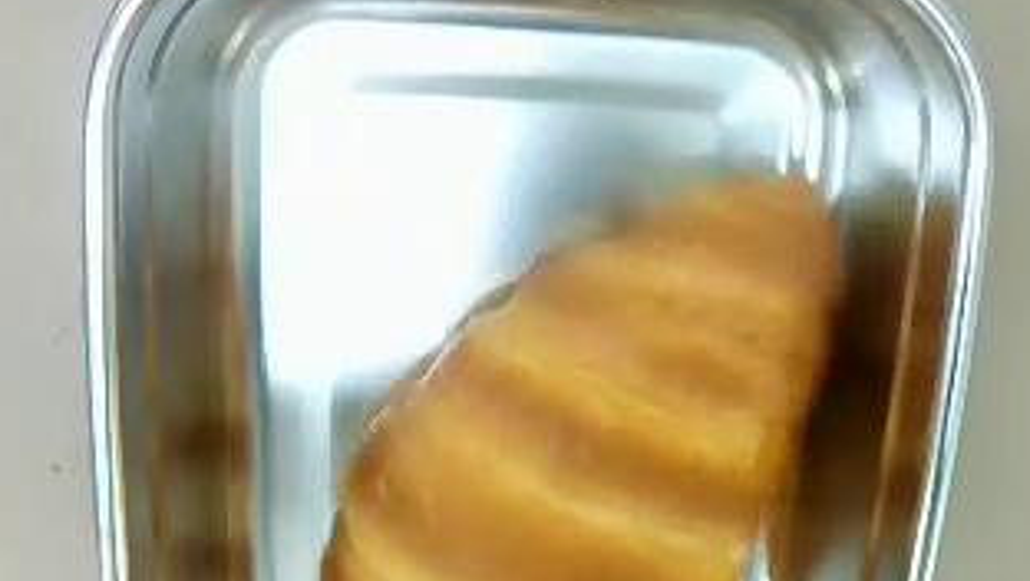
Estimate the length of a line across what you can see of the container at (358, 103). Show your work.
Actual size: about 12.6 cm
Edge pixels: (98, 440), (946, 465)
Size in the image = sqrt((946 - 98)^2 + (465 - 440)^2) = 848 px
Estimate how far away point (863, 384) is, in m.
0.191
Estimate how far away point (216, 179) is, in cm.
19.9
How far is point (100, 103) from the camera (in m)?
0.153
